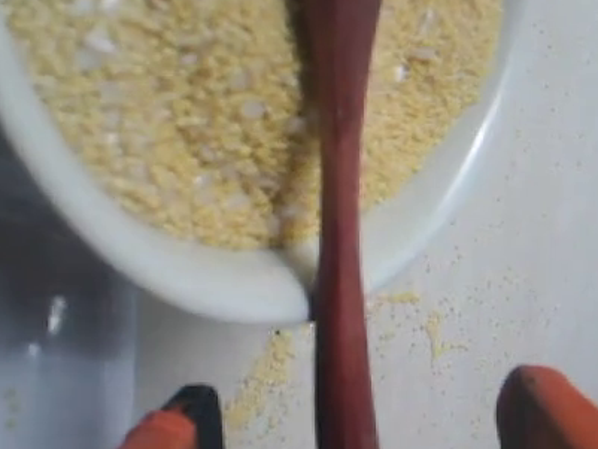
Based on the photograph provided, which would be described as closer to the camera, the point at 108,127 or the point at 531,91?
the point at 108,127

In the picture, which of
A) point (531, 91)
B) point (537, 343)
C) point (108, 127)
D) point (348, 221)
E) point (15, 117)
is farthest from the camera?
point (537, 343)

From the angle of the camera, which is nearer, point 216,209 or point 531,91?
point 216,209

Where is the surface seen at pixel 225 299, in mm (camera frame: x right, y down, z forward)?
(-10, 11, 107)

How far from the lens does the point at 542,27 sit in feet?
0.953

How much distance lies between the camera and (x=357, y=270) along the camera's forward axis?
12.2 centimetres

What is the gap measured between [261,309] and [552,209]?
0.860ft

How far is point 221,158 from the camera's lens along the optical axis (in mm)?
116

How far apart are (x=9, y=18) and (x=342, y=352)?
6.7cm

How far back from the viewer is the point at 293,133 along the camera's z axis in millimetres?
123

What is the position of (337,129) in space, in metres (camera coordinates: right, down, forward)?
(0.006, -0.016, 0.121)

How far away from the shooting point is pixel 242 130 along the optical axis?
0.379 feet

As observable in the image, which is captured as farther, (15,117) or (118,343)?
(118,343)

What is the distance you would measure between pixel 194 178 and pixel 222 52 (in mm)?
19

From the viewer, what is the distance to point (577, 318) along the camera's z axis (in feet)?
1.331

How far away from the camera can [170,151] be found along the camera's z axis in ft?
0.357

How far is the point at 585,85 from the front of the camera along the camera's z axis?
33.8 centimetres

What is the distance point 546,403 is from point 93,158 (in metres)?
0.070

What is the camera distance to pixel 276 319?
11.5 centimetres

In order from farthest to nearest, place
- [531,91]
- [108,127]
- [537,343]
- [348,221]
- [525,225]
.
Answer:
[537,343] > [525,225] > [531,91] > [348,221] > [108,127]

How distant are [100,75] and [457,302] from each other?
0.218 meters

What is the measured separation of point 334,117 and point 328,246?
2.1 centimetres

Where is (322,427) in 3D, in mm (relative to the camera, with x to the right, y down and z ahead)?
(4, 33, 119)
